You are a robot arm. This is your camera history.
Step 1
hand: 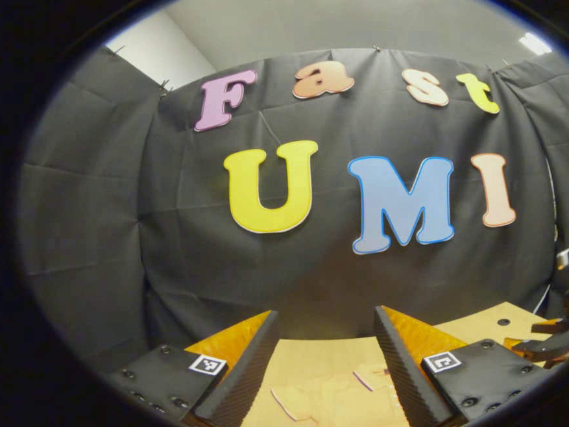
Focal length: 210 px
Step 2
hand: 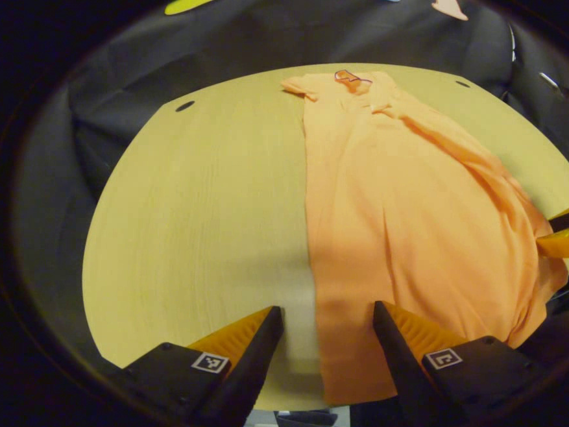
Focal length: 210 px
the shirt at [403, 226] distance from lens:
16cm
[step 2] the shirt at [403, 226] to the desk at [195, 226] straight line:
22cm
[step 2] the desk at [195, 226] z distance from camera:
22cm
